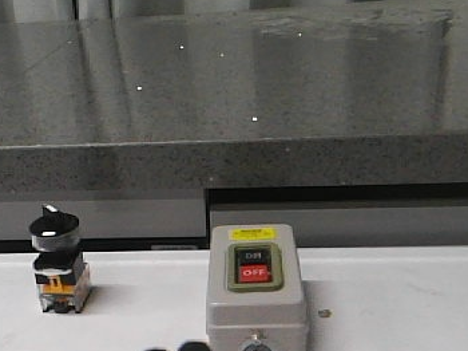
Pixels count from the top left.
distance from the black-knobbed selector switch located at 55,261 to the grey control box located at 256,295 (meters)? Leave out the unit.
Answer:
0.146
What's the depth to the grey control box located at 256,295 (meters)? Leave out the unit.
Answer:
0.383
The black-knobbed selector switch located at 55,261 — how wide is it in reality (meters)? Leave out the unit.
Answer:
0.033
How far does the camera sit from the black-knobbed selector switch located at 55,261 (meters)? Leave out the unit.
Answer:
0.451
